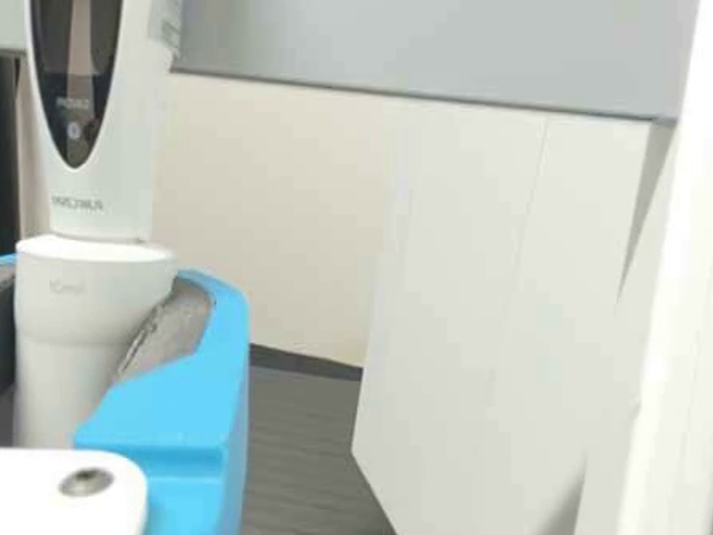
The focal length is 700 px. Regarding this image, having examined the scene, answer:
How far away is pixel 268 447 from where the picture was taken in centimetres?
58.7

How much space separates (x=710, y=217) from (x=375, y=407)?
13.12 inches

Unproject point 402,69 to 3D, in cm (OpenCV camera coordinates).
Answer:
(1.2, -5.1, 17.8)

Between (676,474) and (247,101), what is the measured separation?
0.927 m

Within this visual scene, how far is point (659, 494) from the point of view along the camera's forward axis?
17.5 centimetres

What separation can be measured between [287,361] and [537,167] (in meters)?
0.815

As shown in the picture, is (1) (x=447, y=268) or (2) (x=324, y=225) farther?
(2) (x=324, y=225)

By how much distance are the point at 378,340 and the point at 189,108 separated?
68.9 centimetres

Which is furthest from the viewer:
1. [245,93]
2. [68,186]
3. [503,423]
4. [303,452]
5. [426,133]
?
[245,93]

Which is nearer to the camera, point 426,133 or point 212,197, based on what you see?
point 426,133

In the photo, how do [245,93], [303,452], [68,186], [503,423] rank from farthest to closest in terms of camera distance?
[245,93], [303,452], [503,423], [68,186]

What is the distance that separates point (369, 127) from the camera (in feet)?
3.291

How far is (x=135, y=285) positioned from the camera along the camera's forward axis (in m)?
0.111

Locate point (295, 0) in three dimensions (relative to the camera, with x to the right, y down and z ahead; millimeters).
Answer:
(-16, -70, 179)

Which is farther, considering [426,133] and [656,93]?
[426,133]

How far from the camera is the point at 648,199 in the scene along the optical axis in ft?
0.621

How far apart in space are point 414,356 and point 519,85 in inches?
10.47

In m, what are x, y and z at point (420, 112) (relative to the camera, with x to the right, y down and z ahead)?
(0.039, -0.096, 0.429)

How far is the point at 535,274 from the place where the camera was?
0.311 metres

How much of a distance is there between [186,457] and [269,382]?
0.618 meters

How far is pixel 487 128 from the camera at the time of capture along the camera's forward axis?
0.352m

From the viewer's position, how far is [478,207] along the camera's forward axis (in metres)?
0.358

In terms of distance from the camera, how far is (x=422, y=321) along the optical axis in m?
0.415
